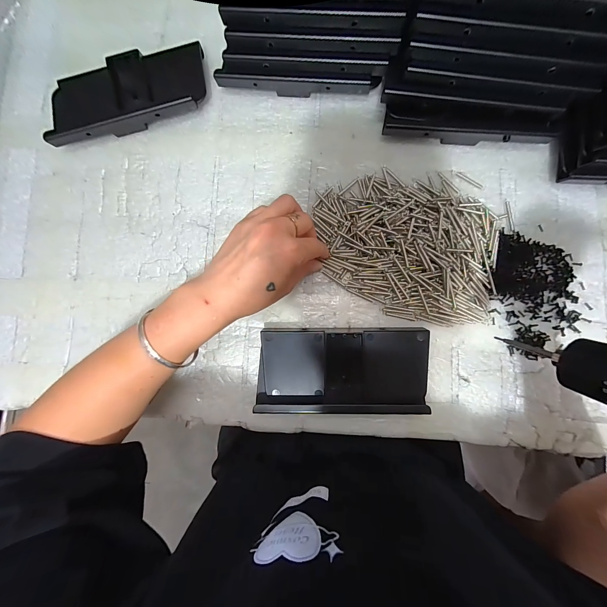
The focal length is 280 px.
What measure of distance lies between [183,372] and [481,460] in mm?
812

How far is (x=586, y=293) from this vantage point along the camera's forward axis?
0.284 metres

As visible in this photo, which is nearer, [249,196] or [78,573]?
[78,573]

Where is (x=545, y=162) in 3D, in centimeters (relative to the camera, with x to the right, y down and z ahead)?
(25.7, -15.0, 29.3)

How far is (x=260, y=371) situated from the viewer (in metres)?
0.282

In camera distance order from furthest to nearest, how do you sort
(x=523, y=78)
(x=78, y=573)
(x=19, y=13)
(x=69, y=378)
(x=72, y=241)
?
(x=19, y=13) > (x=72, y=241) > (x=523, y=78) > (x=69, y=378) > (x=78, y=573)

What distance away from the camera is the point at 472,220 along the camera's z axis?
0.284m

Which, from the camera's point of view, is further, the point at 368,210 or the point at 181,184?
the point at 181,184

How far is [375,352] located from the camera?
0.907 feet

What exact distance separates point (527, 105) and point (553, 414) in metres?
0.298

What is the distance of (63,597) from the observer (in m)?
0.142

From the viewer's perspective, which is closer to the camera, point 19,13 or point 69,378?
point 69,378

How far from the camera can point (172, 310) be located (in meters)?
0.216

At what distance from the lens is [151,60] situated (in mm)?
309

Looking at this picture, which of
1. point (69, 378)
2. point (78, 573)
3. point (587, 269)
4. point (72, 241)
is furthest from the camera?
point (72, 241)

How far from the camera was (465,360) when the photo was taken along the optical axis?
0.934ft

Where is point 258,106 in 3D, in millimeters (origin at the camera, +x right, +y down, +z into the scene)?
(-53, -228, 319)

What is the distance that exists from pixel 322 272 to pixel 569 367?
20.6 cm

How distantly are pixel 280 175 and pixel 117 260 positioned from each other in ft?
0.682

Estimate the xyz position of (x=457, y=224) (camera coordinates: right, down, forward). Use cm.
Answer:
(15.7, -8.1, 28.1)

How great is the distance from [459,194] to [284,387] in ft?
0.905

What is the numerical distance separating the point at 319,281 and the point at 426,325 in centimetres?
12.1

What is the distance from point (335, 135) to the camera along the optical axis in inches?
12.18
